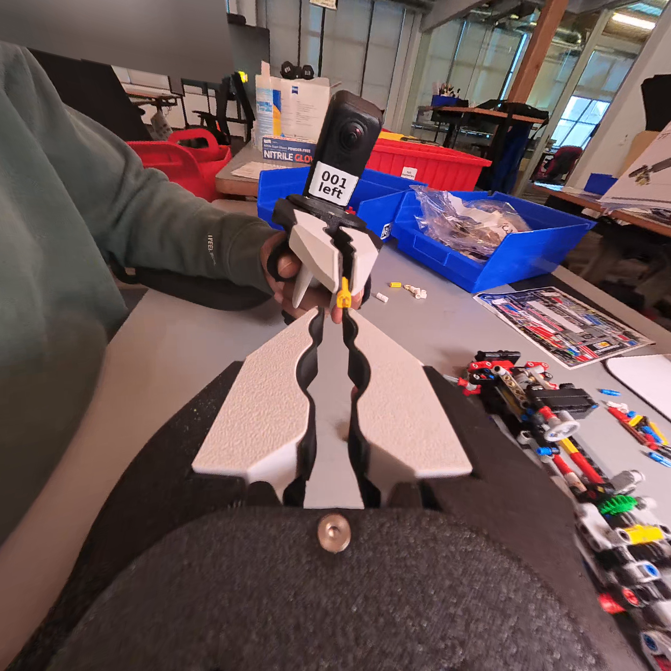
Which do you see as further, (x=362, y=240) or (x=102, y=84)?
(x=102, y=84)

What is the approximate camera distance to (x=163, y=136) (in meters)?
3.749

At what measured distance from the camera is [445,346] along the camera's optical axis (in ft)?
1.097

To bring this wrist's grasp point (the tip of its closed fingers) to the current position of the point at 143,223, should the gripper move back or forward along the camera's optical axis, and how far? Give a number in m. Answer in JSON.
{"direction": "forward", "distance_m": 0.163}

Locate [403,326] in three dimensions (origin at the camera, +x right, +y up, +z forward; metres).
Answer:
(0.086, 0.011, 0.356)

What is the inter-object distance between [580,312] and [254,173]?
0.773 metres

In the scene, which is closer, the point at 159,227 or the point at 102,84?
the point at 159,227

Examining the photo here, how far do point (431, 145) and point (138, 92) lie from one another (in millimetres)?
5081

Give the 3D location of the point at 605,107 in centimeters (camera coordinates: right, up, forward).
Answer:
(423.8, 357.9, 442.5)

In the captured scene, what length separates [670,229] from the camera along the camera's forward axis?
4.030 feet

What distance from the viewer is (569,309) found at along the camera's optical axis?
0.451 metres

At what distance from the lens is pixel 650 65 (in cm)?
324.2

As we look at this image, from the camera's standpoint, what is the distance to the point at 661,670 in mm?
136

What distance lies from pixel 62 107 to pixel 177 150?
1.804 feet

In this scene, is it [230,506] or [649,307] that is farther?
[649,307]

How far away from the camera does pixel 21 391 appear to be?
0.180m

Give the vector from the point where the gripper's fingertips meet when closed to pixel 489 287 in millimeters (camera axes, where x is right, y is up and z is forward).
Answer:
(257, 65, 316)

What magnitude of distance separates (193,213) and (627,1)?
20.665ft

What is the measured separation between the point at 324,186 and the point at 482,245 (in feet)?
1.000

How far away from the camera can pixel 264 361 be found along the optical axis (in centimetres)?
9.6

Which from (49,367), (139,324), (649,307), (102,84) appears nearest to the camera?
(49,367)

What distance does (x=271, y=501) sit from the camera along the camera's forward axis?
57 mm

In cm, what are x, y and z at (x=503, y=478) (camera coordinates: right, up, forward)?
(3.7, -3.2, 6.2)

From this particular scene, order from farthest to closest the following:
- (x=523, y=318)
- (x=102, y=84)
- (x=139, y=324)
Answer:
(x=102, y=84) → (x=523, y=318) → (x=139, y=324)

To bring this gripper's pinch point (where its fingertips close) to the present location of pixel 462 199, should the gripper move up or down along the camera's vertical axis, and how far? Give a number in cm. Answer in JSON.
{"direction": "up", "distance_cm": 27.2}

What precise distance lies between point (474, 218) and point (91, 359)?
59.4 centimetres

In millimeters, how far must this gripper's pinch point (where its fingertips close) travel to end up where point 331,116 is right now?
167
